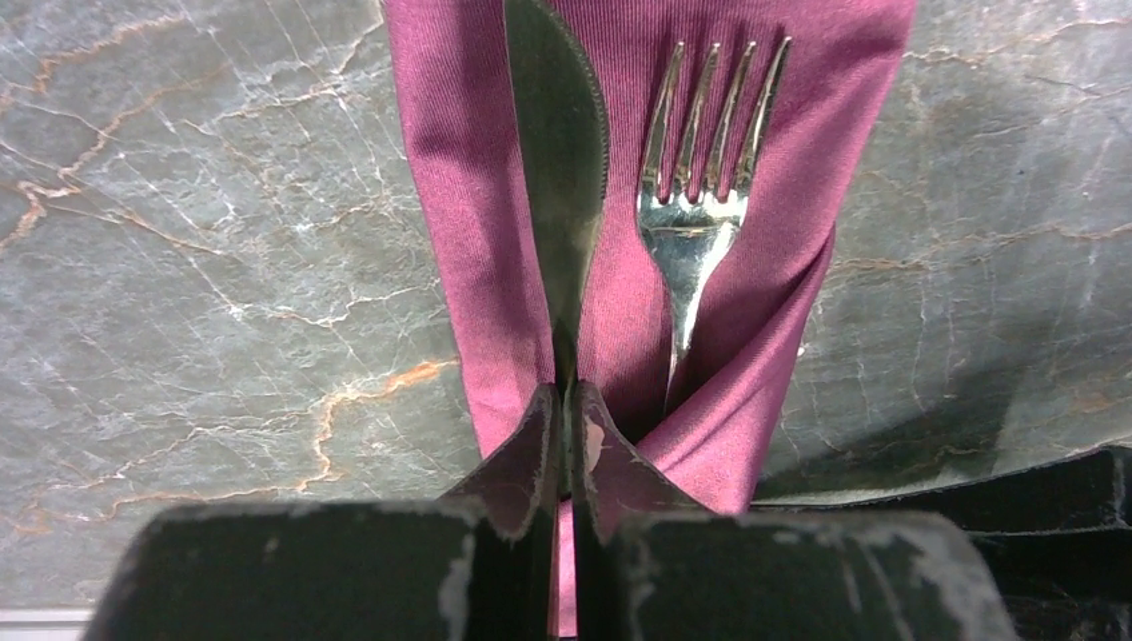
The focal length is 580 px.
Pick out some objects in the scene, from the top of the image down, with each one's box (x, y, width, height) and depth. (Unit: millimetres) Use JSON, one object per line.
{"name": "maroon cloth napkin", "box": [386, 0, 527, 513], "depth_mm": 120}
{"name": "silver fork", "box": [637, 36, 155, 379], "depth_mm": 140}

